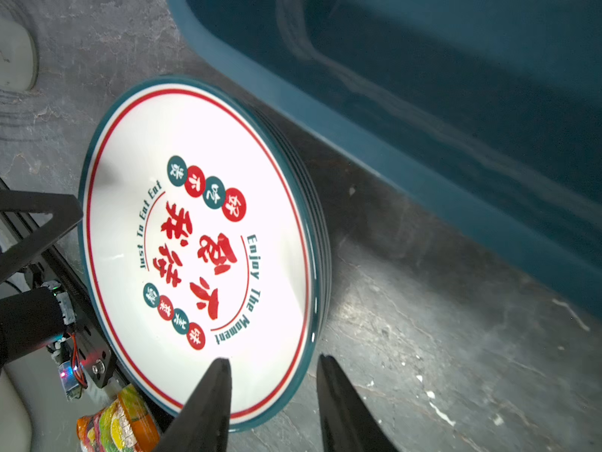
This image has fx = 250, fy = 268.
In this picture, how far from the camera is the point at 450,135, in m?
0.122 m
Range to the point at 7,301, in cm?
22.9 cm
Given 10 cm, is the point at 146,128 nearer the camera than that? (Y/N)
N
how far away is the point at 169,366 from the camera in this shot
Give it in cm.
17.2 cm
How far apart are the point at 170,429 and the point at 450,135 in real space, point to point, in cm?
14.4 cm
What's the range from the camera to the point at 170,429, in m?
0.059 m
